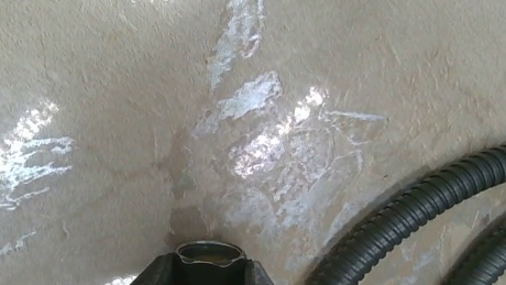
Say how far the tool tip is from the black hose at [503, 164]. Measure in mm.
The black hose at [503, 164] is located 112 mm from the end effector's fingertips.
